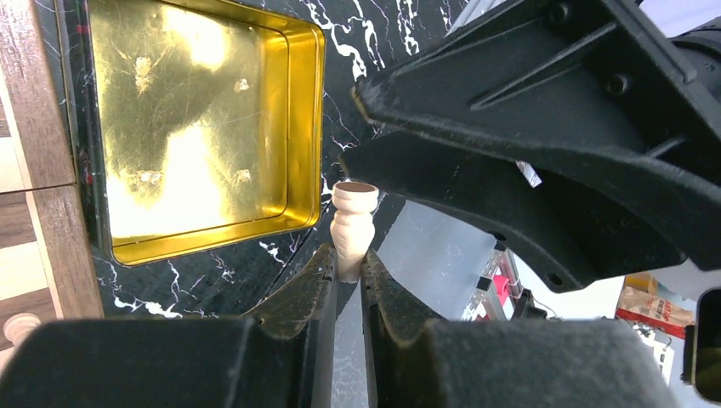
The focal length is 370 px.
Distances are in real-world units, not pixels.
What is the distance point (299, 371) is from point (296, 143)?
0.30 meters

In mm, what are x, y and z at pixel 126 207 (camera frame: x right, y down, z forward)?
(-162, 0, 259)

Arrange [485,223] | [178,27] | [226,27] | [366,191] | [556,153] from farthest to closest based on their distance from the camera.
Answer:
1. [226,27]
2. [178,27]
3. [485,223]
4. [366,191]
5. [556,153]

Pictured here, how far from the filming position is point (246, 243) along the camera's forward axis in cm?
34.6

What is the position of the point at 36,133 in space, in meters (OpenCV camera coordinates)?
(-0.174, -0.041, 0.200)

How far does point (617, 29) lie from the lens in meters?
0.11

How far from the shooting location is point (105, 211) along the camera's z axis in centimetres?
20.7

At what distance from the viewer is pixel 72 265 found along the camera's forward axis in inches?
8.79

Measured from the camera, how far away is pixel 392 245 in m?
0.53

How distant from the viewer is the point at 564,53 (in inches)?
4.32

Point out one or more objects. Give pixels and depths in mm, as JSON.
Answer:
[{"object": "gold tin", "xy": [204, 127], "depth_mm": 292}]

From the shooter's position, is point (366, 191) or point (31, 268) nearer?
point (366, 191)

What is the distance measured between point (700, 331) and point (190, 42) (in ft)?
1.09

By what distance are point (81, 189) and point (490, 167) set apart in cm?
23.5

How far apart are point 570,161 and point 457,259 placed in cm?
63.2

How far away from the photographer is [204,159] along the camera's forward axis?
29.6 centimetres

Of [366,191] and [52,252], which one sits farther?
[52,252]

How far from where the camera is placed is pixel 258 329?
3.3cm
